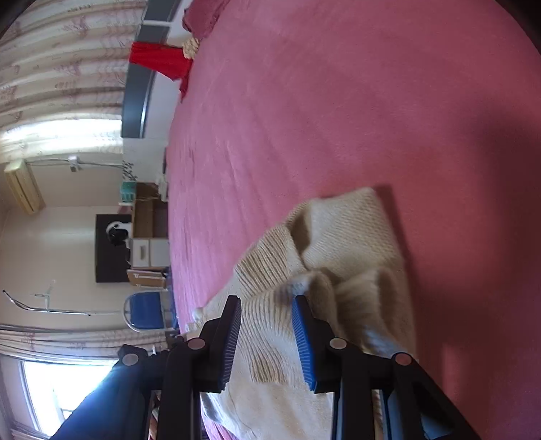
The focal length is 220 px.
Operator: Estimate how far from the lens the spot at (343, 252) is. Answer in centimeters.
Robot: 11.6
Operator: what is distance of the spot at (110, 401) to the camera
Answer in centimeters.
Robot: 3.5
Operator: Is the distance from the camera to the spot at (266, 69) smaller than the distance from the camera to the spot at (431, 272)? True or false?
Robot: false
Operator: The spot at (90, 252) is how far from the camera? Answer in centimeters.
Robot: 175.1
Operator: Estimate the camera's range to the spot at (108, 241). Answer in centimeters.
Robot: 175.1
